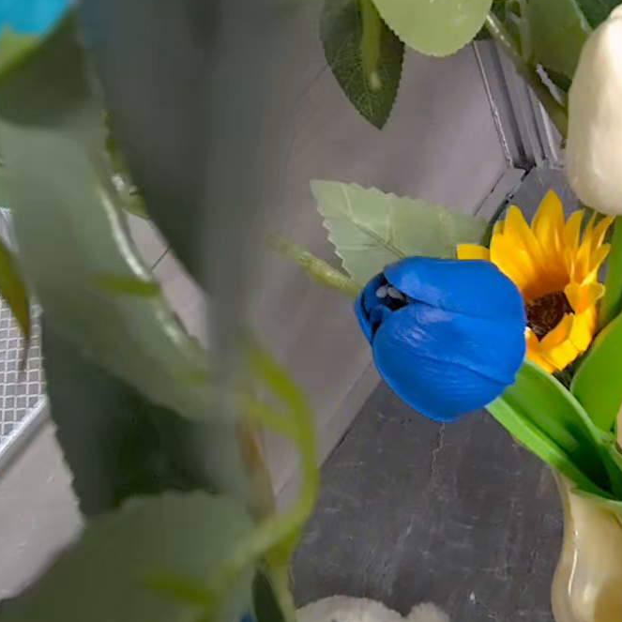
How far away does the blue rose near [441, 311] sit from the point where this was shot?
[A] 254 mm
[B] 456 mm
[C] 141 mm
[C]
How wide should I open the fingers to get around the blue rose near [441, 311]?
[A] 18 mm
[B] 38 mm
[B]
